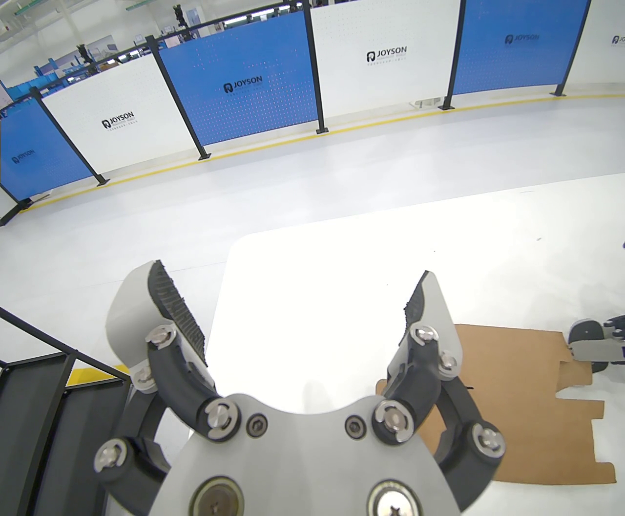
Tell me which of point column 358, row 18 and point column 504, row 75 sits nearer to the lens.
a: point column 358, row 18 b: point column 504, row 75
a
For this image, determine the depth of point column 138, row 246.
a: 184 centimetres b: 107 centimetres c: 62 centimetres
a
Tell me the distance from the camera to point column 302, row 325.
a: 71 centimetres b: 287 centimetres c: 142 centimetres d: 35 centimetres
d
Quick one: depth of point column 501, row 252?
a: 37 centimetres b: 19 centimetres
a
I'm trying to figure out if point column 552, row 299 or point column 499, row 137 is closer to the camera. Which?
a: point column 552, row 299 b: point column 499, row 137
a
Can you estimate how far point column 358, row 18 is from point column 302, row 325?
a: 169 centimetres b: 284 centimetres
b
In the actual world, point column 499, row 137 is how far from point column 138, row 246?
a: 168 centimetres b: 328 centimetres
b
